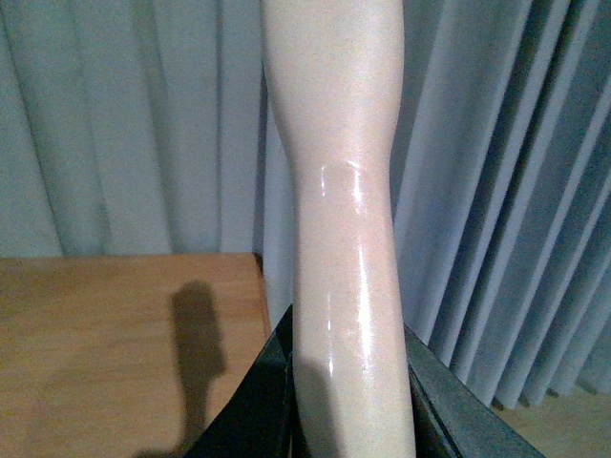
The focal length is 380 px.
farther target (the table at (105, 334), pixel (531, 178))	Pixel (531, 178)
camera-nearest of pixel (505, 363) and pixel (302, 263)	Pixel (302, 263)
pixel (295, 86) depth value	0.09 metres
the cream brush handle at (344, 239) camera distance	0.08 metres
pixel (78, 401) camera depth	0.44 metres
camera depth of pixel (504, 355)	0.96 metres
